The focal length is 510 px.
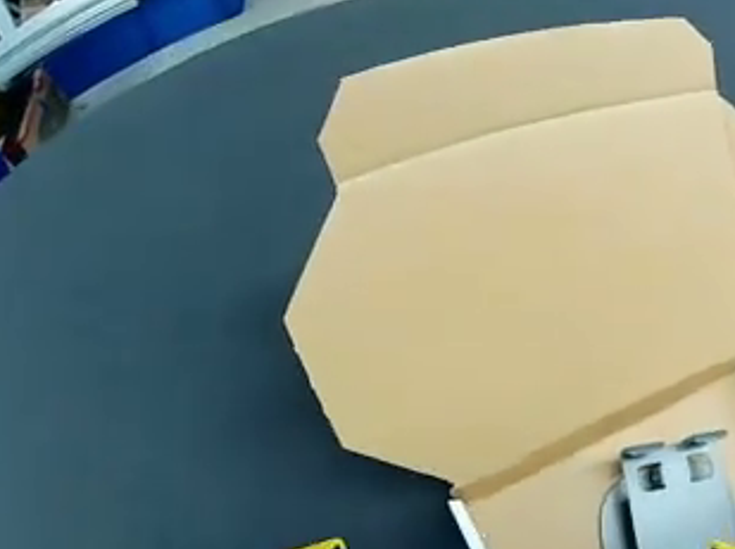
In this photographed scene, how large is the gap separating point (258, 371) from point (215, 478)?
0.227ft

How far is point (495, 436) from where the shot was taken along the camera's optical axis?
205 mm

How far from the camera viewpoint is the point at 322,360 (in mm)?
199

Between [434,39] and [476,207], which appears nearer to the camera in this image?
[476,207]

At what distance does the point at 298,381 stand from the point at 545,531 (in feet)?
0.534

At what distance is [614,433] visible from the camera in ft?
0.771

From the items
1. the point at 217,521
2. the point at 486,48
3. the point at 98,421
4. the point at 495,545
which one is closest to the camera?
the point at 486,48

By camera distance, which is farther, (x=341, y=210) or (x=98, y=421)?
(x=98, y=421)

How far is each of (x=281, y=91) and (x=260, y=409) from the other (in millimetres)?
277

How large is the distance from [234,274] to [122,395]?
115 millimetres

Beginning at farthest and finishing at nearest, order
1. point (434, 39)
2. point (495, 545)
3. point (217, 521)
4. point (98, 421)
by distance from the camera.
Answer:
1. point (434, 39)
2. point (98, 421)
3. point (217, 521)
4. point (495, 545)

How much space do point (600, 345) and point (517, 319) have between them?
42 mm

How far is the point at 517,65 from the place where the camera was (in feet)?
0.624

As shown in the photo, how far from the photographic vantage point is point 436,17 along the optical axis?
447 millimetres

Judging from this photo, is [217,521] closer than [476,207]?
No

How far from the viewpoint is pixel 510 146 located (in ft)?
0.641

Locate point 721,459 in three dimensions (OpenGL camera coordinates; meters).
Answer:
(0.185, -0.096, -0.204)

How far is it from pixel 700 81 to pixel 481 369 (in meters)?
0.173

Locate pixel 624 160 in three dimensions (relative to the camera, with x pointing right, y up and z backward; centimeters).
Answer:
(10.7, 5.4, -19.6)

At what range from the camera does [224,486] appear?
27.1 centimetres

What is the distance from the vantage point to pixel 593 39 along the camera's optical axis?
0.188 meters

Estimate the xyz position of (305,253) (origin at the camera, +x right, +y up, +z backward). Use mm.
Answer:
(-41, 15, -333)

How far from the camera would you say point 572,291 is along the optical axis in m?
0.201
